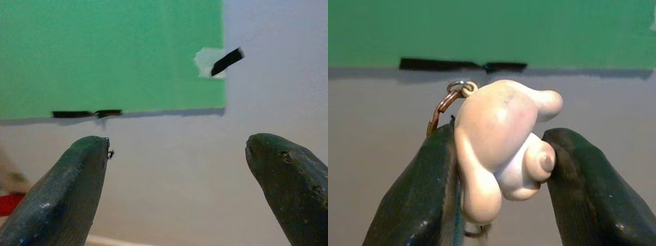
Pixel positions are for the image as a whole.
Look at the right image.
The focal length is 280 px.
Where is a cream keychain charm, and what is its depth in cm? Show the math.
Pixel: (500, 144)
Endpoints: (480, 223), (500, 80)
Size in pixels = √((500 − 480)² + (223 − 80)²) = 144 px
Physical size ≈ 4.4 cm
Depth = focal length × physical size / size in pixels = 280 × 4.4 / 144 = 8.6 cm
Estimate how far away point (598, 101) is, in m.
0.42
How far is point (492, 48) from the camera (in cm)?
35.1
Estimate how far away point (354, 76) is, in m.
0.36
